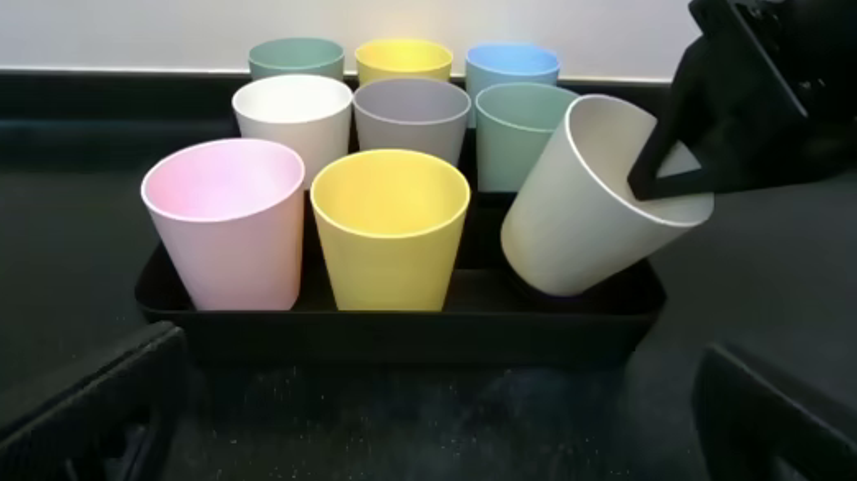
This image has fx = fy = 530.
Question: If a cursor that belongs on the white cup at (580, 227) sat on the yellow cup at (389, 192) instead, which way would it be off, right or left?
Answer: left

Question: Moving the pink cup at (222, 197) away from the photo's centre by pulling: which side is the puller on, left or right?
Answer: left

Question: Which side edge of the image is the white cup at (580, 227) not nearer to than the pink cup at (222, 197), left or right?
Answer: left

